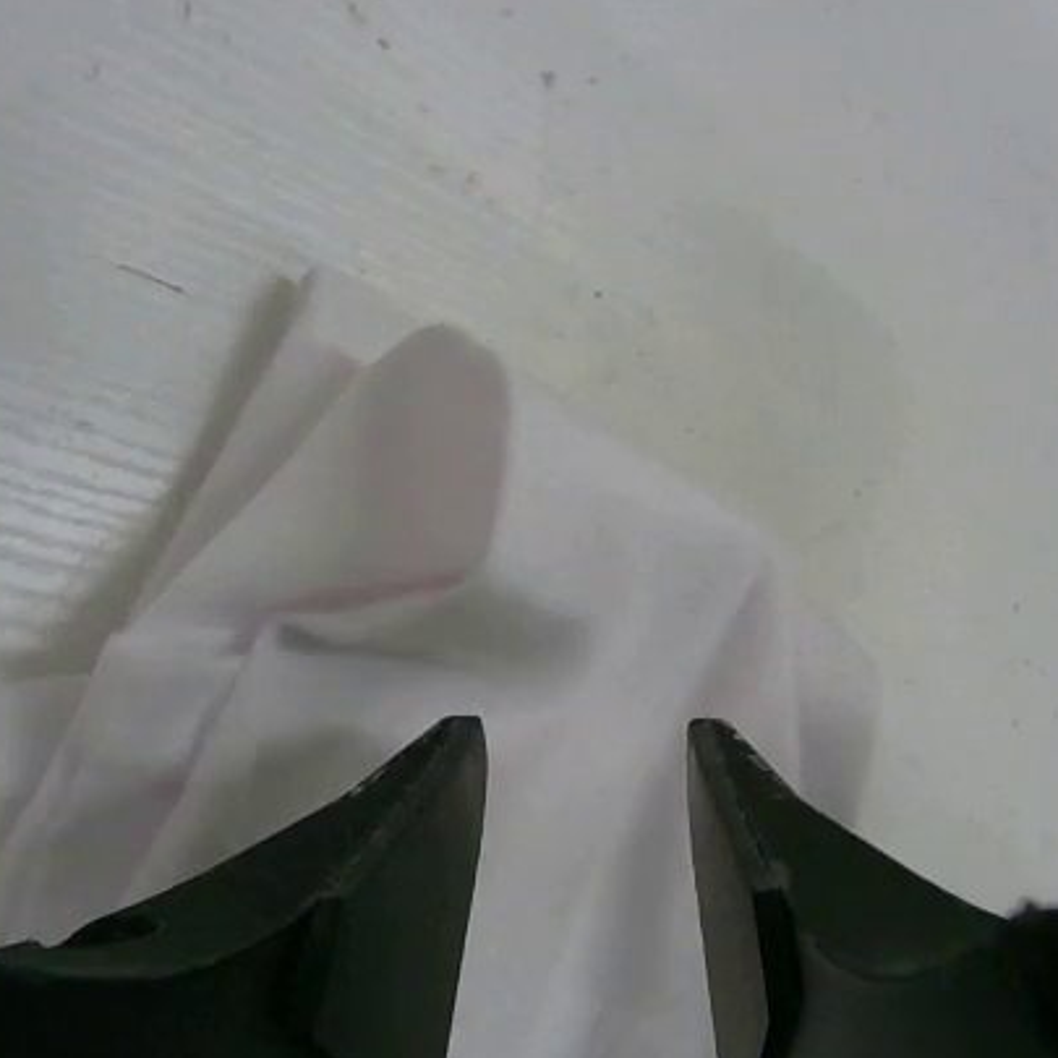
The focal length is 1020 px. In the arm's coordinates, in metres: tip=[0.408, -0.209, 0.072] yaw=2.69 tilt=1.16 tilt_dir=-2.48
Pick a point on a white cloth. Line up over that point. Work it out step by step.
White cloth: pixel (408, 547)
Where the gripper would land: (401, 738)
Offset right in the picture ≈ -0.001 m
Offset up in the picture ≈ 0.034 m
Picture right, in the arm's axes = (cos(yaw), sin(yaw)) = (cos(2.69), sin(2.69)) = (-0.900, 0.436)
Picture up, in the arm's axes = (-sin(yaw), cos(yaw)) = (-0.436, -0.900)
Move = offset right × picture right + offset up × picture up = -0.001 × (-0.900, 0.436) + 0.034 × (-0.436, -0.900) = (-0.014, -0.031) m
Goal = tip + move = (0.408, -0.209) + (-0.014, -0.031) = (0.394, -0.240) m
Distance to move = √((-0.014)² + (-0.031)²) = 0.034 m
Lined up before the move (within 0.02 m)? 0.034 ≥ 0.02, so no
